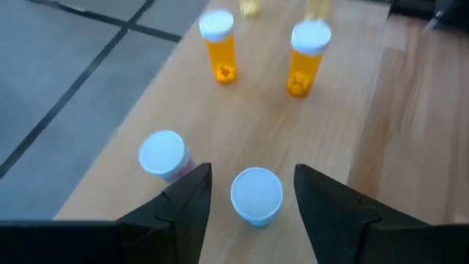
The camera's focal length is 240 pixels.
Q: Tell me whether the white-capped pale blue bottle at x=256, y=197 is above or below the gripper axis in the wrist view, and how far. (in centimeters)
A: Roughly 1.4 centimeters down.
